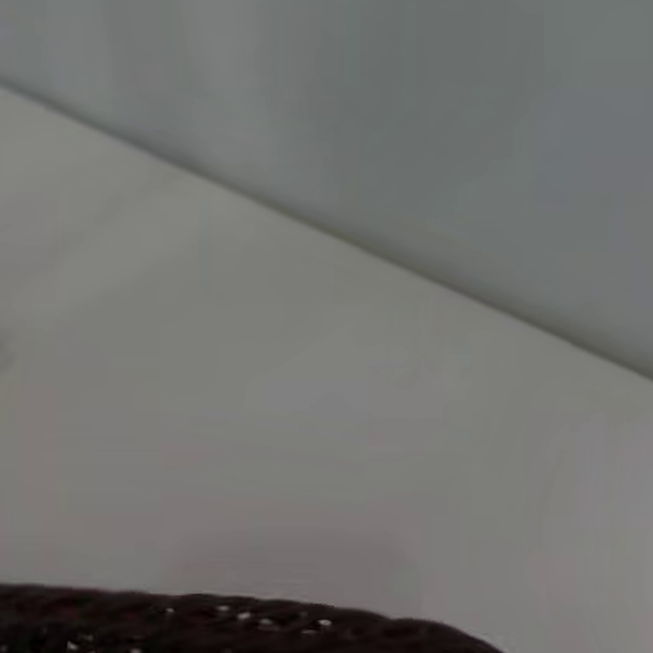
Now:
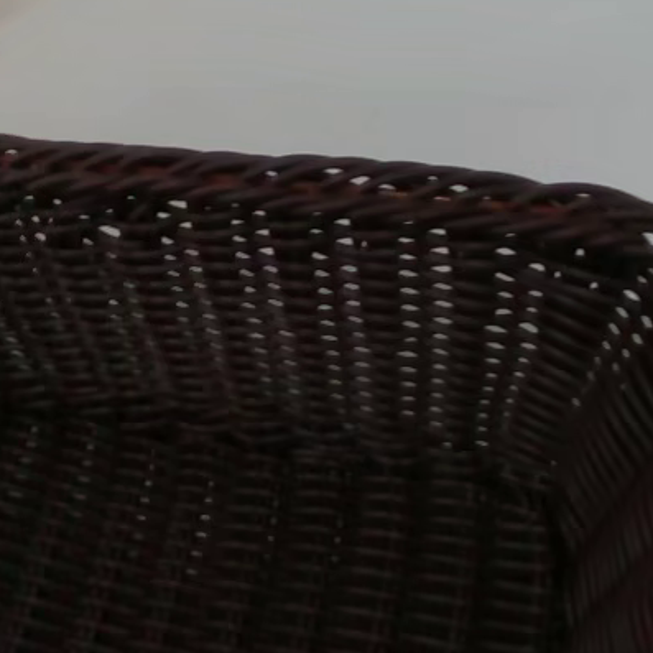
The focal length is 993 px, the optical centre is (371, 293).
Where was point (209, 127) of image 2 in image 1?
[123, 535]
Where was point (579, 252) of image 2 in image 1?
out of view
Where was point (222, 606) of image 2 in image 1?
out of view
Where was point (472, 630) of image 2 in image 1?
out of view
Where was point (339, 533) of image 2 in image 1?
out of view
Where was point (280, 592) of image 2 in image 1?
out of view
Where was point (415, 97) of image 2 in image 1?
[304, 510]
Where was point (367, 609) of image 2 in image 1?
out of view
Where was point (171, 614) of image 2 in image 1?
out of view
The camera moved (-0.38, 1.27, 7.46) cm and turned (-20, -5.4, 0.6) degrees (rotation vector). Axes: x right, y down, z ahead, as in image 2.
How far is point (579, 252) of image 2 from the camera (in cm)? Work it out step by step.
In image 1: out of view, so can't triangulate
Depth by eye ≈ 22.4 cm
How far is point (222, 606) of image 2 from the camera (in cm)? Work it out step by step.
In image 1: out of view, so can't triangulate
Depth by eye ≈ 27.9 cm
